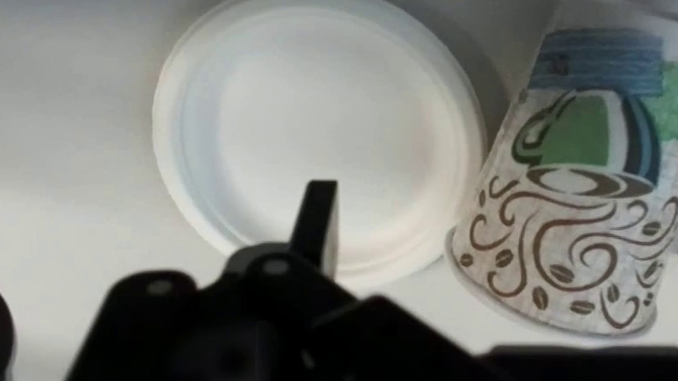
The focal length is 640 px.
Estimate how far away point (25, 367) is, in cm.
39.3
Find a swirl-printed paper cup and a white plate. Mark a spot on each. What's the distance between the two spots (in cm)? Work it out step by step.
Swirl-printed paper cup: pixel (565, 237), depth: about 22.2 cm
White plate: pixel (316, 89), depth: about 29.1 cm
Difference across the image: about 10.9 cm
Depth difference = 29.1 - 22.2 = 6.9 cm
Distance = sqrt(difference across the image^2 + depth difference^2) = sqrt(10.9^2 + 6.9^2) = 12.9 cm
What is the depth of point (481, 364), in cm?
8.4
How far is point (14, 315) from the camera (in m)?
0.376
